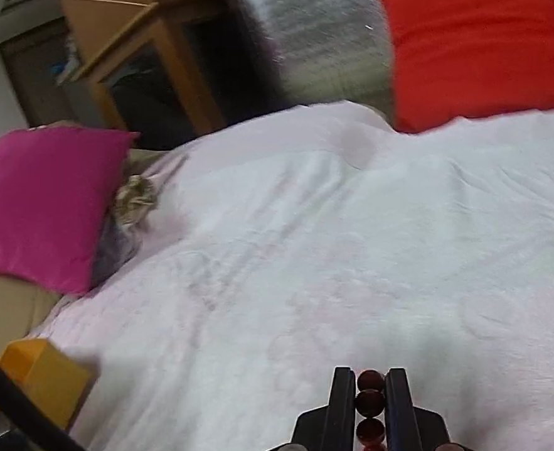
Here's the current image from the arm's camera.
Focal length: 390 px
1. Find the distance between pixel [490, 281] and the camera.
0.230 m from the camera.
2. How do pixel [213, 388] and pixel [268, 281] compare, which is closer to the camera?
Pixel [213, 388], I think.
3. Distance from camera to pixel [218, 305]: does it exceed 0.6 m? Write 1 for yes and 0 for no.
0
